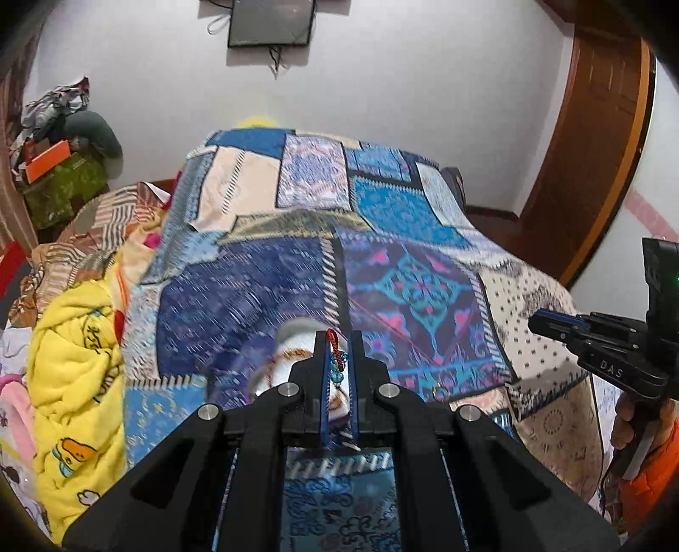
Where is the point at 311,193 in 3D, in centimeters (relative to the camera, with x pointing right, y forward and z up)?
(-6.8, 57.4, 18.2)

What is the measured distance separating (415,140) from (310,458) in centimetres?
162.4

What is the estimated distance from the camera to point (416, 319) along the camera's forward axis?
27.8 cm

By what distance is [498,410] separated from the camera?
208 millimetres

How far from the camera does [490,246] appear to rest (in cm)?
52.8

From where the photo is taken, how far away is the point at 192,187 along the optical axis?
460 mm

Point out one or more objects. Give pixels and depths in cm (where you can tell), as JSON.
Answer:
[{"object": "wooden door", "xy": [594, 149]}, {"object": "orange box", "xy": [46, 161]}, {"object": "blurred purple jewelry box", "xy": [290, 340], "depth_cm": 21.3}, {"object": "yellow blanket", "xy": [72, 361]}]

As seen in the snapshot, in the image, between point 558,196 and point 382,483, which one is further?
point 558,196

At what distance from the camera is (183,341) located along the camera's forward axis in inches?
8.51

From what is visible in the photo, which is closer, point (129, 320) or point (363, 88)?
point (129, 320)

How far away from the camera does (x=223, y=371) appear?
20.3 cm

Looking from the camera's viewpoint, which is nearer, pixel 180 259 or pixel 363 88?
pixel 180 259

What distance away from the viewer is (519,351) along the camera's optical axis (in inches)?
10.68

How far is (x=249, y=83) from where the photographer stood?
3.280 feet

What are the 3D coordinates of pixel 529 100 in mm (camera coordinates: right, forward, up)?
(1373, 1201, 1259)

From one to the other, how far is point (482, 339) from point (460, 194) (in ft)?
4.687

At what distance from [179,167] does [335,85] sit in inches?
38.82

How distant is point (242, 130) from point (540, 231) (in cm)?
211.6
